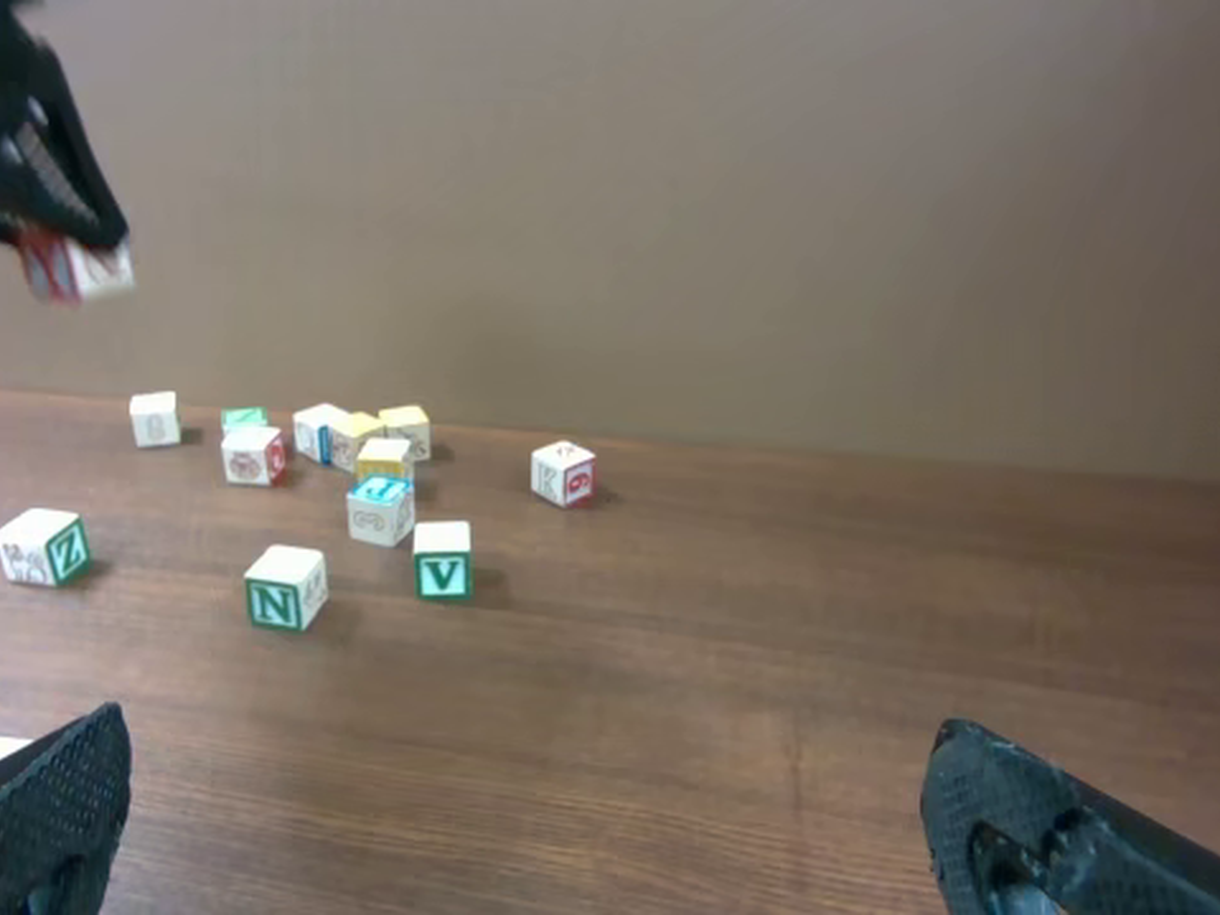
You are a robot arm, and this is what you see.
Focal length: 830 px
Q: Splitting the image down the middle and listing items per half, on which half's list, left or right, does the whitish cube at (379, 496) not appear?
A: Right.
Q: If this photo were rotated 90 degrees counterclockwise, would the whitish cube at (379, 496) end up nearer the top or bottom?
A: Bottom.
